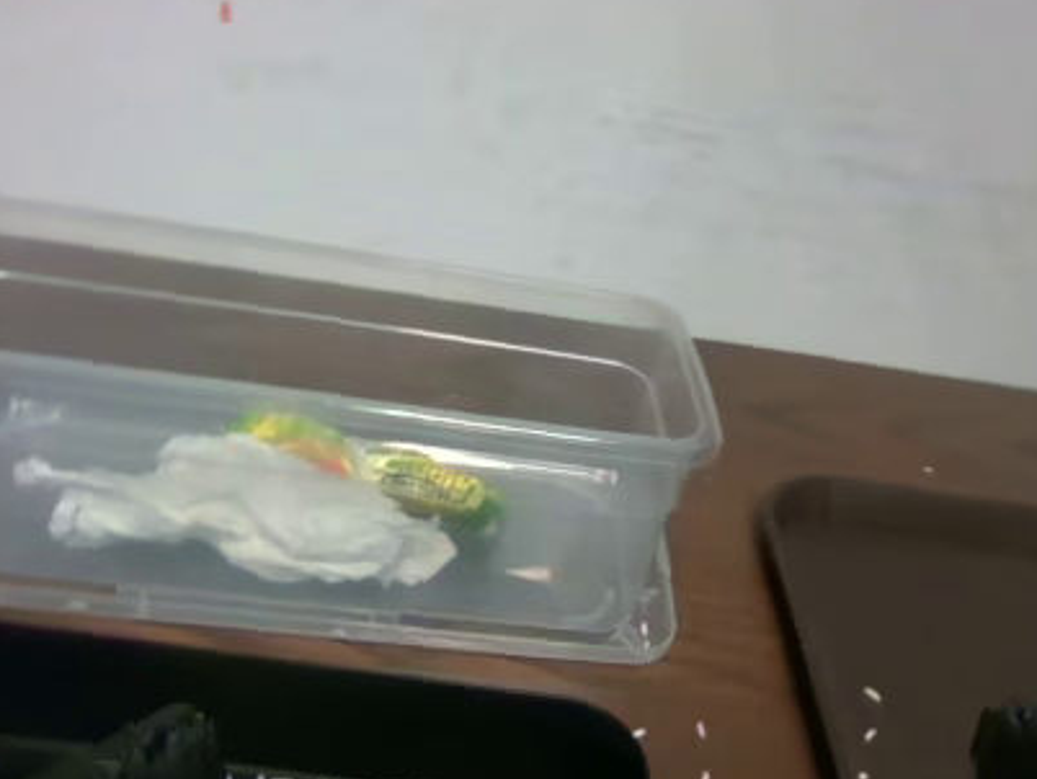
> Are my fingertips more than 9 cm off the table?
Yep.
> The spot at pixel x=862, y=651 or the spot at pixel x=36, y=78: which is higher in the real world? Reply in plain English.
Of the spot at pixel x=862, y=651 and the spot at pixel x=36, y=78, the spot at pixel x=36, y=78 is higher.
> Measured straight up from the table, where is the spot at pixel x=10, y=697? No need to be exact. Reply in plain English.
Relative to the table, the height of the spot at pixel x=10, y=697 is 2 cm.
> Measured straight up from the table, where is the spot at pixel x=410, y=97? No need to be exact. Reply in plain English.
Relative to the table, the height of the spot at pixel x=410, y=97 is 13 cm.
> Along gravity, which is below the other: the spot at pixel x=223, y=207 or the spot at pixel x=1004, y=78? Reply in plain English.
Of the spot at pixel x=223, y=207 and the spot at pixel x=1004, y=78, the spot at pixel x=223, y=207 is lower.
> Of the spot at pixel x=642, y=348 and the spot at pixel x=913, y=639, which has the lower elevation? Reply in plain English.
Of the spot at pixel x=642, y=348 and the spot at pixel x=913, y=639, the spot at pixel x=913, y=639 is lower.
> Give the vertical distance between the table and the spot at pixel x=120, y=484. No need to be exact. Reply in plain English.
The spot at pixel x=120, y=484 is 5 cm above the table.
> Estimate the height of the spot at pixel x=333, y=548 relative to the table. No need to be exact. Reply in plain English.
Relative to the table, the height of the spot at pixel x=333, y=548 is 3 cm.
